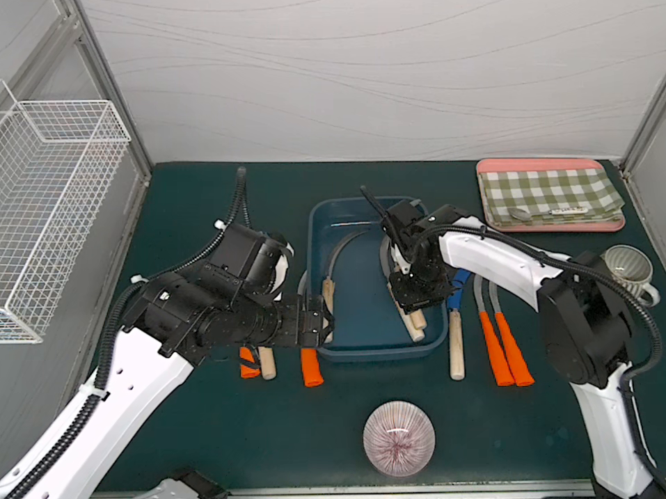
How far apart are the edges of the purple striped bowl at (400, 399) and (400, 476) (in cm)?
11.2
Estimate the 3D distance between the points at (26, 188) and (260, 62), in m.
0.497
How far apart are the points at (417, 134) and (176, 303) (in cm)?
83.3
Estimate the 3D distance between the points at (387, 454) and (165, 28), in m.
0.874
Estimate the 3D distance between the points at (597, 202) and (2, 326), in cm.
110.9
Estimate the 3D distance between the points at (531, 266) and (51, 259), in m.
0.583
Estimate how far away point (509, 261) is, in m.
0.624
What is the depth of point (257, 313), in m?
0.578
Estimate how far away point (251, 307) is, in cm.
57.0
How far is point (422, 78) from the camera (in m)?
1.092
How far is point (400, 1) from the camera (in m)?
0.941
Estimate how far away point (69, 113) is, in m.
0.782
